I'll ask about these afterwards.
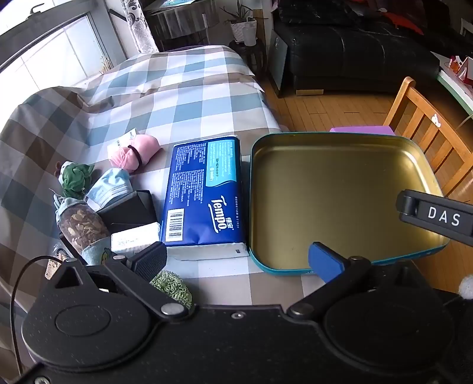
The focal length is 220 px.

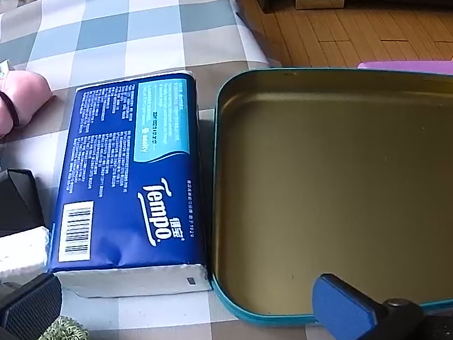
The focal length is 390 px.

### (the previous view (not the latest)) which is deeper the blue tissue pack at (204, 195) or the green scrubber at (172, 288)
the blue tissue pack

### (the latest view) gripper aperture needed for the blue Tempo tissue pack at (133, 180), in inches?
~3.5 in

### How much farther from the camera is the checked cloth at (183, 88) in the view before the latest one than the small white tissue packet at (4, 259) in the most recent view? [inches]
9.5 in

